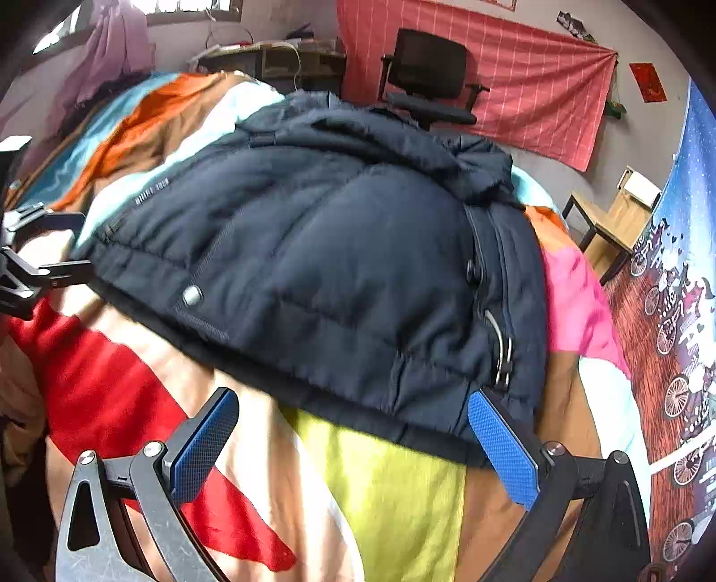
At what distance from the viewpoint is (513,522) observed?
0.13m

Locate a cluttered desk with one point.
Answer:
[278,58]

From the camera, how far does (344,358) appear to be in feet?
0.50

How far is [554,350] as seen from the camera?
0.710ft

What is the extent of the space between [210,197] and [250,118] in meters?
0.31

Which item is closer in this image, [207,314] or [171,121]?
[207,314]

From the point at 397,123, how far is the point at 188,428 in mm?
382

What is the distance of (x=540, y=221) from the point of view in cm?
37.0

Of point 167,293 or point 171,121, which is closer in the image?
point 167,293

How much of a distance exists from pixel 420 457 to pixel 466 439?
1.22 inches

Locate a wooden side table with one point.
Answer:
(617, 223)

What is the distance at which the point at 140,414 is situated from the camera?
0.418 feet

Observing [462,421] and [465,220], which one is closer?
[462,421]

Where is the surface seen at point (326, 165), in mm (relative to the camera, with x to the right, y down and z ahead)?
(-31, -158, 268)

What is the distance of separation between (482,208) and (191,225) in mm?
288

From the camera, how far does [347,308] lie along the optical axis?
6.16 inches

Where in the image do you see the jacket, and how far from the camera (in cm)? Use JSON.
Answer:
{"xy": [339, 268], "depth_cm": 16.0}

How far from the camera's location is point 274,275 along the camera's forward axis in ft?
0.51

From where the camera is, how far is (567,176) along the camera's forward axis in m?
1.37

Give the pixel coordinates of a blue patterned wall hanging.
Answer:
(680, 313)

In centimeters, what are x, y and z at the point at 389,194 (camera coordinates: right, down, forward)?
(2.9, -9.3, 20.6)
